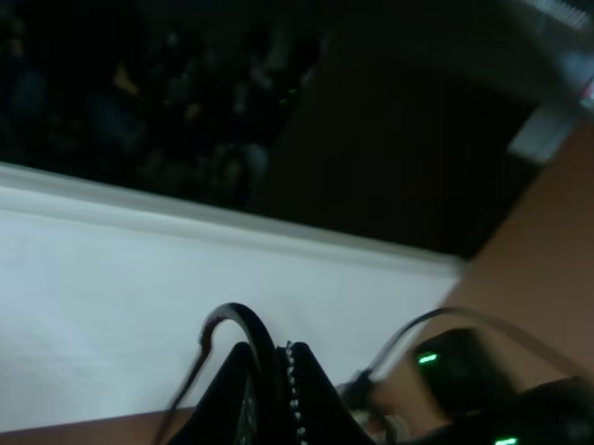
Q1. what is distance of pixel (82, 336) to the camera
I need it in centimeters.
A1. 50.0cm

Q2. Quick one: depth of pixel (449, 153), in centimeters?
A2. 82.5cm

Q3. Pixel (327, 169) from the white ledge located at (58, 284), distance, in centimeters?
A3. 43.6cm

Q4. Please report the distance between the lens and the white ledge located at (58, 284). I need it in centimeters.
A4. 44.3cm

